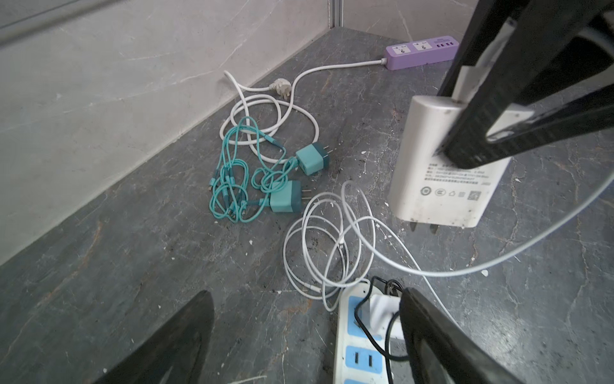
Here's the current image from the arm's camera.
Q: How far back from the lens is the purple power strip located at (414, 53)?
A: It's roughly 49.4 cm from the lens.
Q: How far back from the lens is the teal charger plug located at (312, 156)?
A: It's roughly 35.5 cm from the lens.
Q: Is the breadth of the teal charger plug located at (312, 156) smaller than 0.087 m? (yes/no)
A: yes
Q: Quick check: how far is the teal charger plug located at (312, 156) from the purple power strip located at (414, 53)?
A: Close to 36.2 cm.
